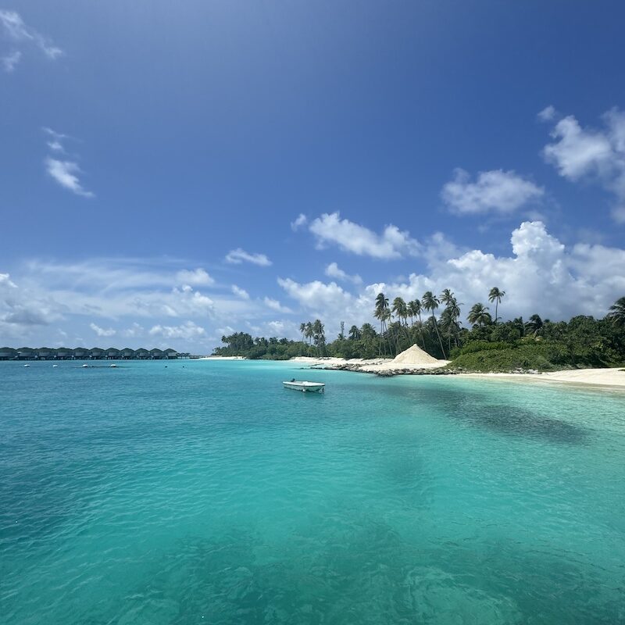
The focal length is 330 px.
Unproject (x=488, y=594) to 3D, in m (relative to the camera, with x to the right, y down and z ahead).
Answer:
(4.06, 6.48, 7.64)

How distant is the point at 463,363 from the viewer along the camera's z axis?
75.0m

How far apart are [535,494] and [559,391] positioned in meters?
37.7

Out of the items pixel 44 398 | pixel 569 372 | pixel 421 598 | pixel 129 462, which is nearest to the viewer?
pixel 421 598

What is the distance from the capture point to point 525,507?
12.0 m

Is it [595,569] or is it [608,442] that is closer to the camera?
[595,569]

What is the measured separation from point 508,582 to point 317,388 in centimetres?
3880

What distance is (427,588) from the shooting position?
309 inches

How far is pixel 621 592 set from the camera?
7863 millimetres

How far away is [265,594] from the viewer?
25.1 ft

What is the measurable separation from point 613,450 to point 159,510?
76.0 ft

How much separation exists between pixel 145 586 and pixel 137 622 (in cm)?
117

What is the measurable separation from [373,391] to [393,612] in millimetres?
40718

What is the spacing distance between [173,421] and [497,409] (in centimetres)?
2923

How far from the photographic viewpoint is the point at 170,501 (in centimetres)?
1259

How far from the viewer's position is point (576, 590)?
786cm

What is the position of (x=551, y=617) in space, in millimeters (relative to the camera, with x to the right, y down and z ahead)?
(5039, 6420, 6984)

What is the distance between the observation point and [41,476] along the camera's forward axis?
50.5ft

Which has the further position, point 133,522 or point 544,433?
point 544,433

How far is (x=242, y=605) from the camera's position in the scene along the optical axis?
24.1 ft

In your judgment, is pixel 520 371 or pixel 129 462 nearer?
pixel 129 462

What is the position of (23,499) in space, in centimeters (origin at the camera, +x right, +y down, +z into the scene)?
(-1123, 728, 1291)

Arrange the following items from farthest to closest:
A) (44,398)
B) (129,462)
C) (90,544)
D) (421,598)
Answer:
(44,398) → (129,462) → (90,544) → (421,598)
